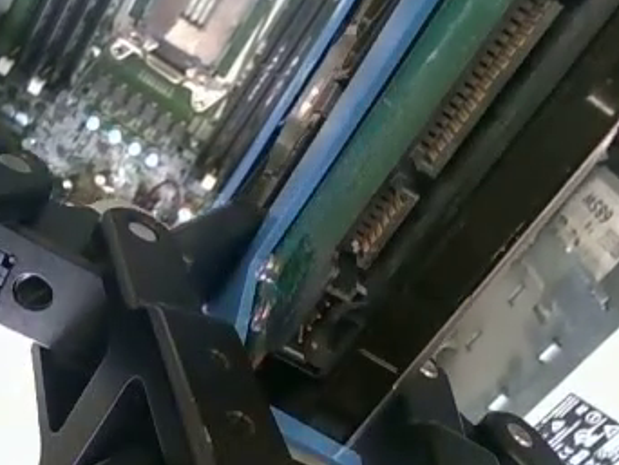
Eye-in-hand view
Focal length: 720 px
How far off is the disk at <424, 118> from whoever took this picture?
Looks like 110 mm.
How far off is the spot at pixel <583, 24> from whoever took this picture?
Looks like 102 mm.
How far off is the spot at pixel <386, 138> from whoever took this picture?
Looks like 116 mm.
How far off is the spot at pixel <136, 417> from whoever took this picture?
Looks like 88 mm.
How far off is the spot at pixel <399, 190> from whoever took this picture?
Looks like 112 mm.
How far off is the spot at pixel <355, 199> from whoever took this picture?
Looks like 116 mm.
From where the camera stands, is the spot at pixel <238, 152> or the spot at pixel <75, 359> closer?
It looks like the spot at pixel <75, 359> is nearer.
